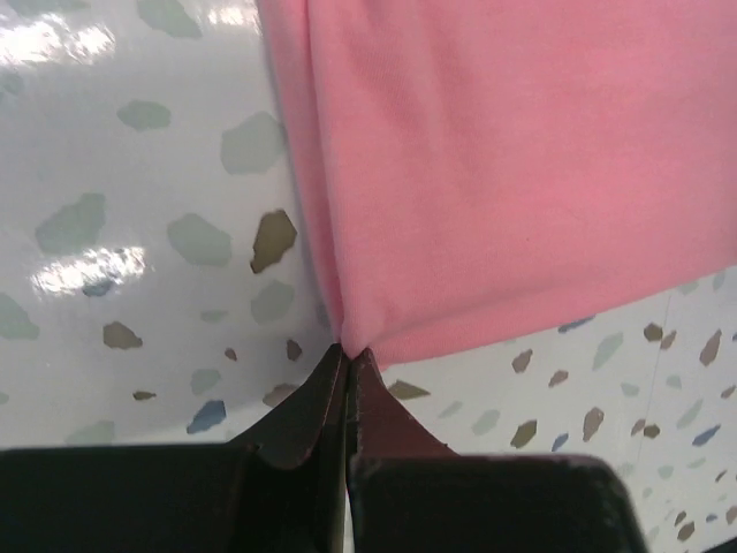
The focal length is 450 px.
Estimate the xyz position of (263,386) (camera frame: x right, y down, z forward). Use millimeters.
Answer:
(-38, 36, 152)

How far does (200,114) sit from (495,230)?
0.094 m

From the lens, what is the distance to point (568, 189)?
0.494ft

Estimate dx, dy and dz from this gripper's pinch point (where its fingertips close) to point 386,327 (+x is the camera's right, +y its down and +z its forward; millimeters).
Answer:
(12, -9, -4)

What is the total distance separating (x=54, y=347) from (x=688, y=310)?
0.249m

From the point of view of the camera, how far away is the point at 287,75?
0.115 metres

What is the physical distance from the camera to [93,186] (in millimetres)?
114

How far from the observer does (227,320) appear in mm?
139

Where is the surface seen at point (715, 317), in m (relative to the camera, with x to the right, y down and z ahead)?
(0.164, 0.018, 0.215)

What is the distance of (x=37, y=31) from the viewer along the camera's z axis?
9.9 cm

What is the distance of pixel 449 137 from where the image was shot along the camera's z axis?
0.131 meters

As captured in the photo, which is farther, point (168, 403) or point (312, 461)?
point (168, 403)

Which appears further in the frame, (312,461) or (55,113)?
(55,113)

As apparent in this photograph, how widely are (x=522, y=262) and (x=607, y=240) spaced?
37mm

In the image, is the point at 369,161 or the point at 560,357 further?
the point at 560,357

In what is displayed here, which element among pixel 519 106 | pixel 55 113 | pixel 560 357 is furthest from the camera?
pixel 560 357

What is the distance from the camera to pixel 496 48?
4.99 inches

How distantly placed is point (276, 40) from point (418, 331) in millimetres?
96

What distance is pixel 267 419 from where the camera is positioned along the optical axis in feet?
0.280

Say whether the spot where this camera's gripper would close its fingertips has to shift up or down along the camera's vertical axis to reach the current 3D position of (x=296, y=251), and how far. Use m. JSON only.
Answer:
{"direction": "up", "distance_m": 0.033}

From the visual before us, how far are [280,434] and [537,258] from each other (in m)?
0.112

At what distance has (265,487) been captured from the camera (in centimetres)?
4.2

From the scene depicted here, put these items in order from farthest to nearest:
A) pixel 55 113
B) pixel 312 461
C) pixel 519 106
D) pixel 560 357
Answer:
pixel 560 357 → pixel 519 106 → pixel 55 113 → pixel 312 461

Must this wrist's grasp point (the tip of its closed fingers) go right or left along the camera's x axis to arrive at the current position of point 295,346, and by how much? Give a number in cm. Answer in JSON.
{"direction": "left", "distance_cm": 1.9}

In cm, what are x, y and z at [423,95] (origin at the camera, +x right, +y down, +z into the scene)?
(1.3, -5.2, 12.5)

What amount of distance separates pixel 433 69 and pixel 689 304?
16.7cm

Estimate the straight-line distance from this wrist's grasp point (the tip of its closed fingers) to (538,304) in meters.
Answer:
0.072
